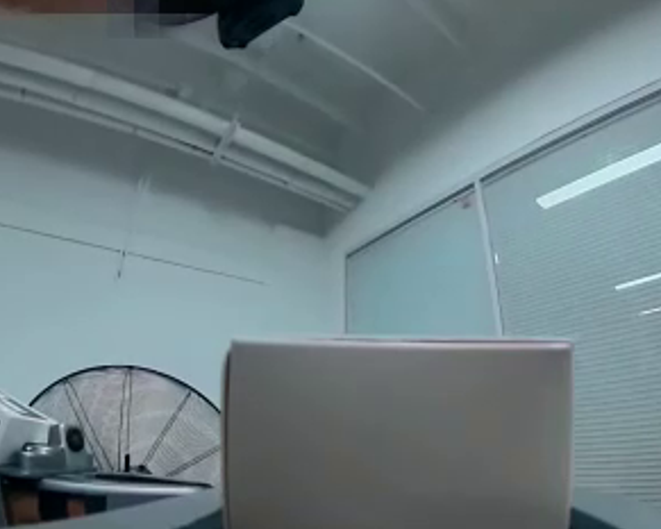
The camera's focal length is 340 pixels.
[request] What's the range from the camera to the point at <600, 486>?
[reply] Approx. 78.9 centimetres.
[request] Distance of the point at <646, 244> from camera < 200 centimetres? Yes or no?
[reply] Yes.
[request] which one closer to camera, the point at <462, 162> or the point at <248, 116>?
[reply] The point at <462, 162>.
